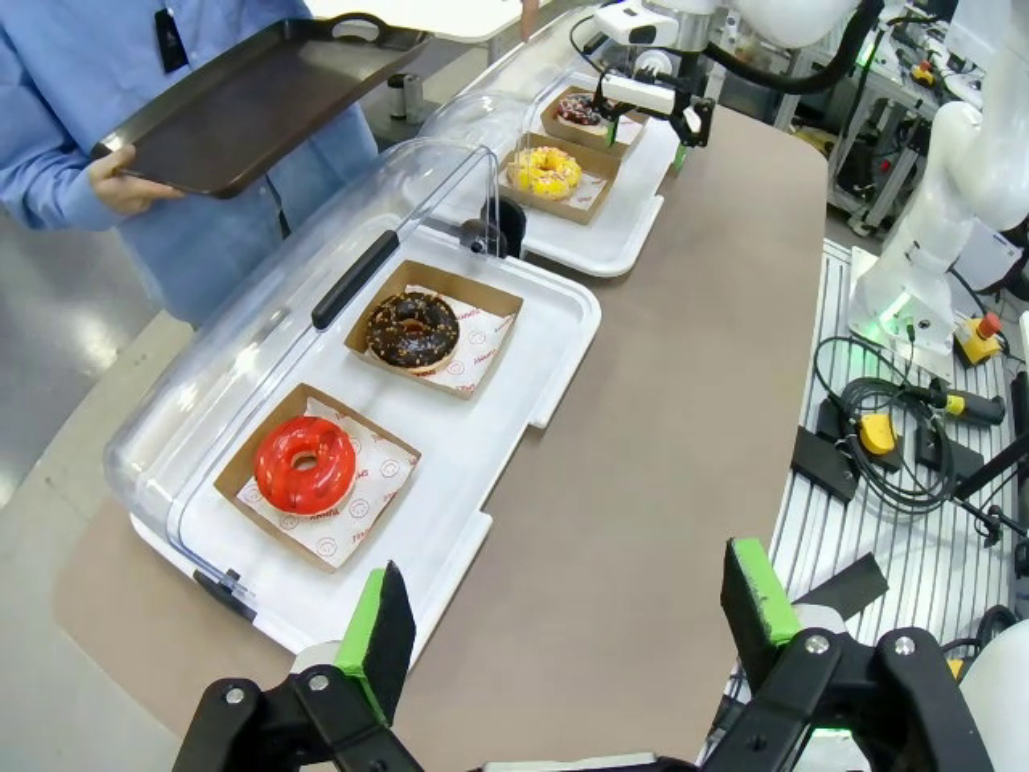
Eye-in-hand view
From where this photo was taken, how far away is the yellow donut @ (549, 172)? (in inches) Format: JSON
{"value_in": 28.3}
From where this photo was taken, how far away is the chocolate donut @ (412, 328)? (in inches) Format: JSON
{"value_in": 22.6}
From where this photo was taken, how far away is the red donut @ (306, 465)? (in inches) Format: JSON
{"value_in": 19.3}
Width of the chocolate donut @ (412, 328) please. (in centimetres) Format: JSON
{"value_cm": 9.0}
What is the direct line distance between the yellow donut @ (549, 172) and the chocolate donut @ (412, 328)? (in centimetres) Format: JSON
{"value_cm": 30.2}
